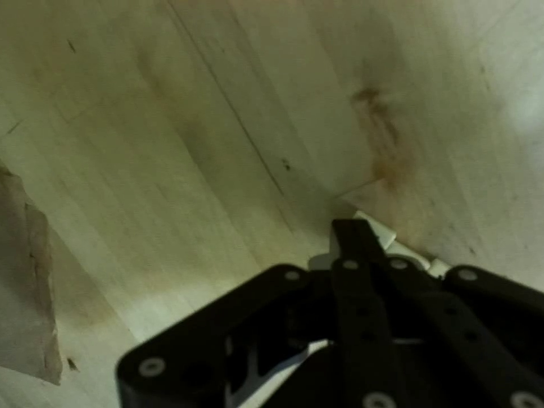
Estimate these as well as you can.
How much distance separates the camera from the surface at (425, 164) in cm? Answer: 15.8 cm
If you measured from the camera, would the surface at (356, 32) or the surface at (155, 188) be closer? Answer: the surface at (356, 32)
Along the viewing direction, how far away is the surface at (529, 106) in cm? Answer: 14.1 cm
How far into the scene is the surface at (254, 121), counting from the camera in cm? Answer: 16.7 cm
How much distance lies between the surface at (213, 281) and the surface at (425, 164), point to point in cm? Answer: 11.3 cm
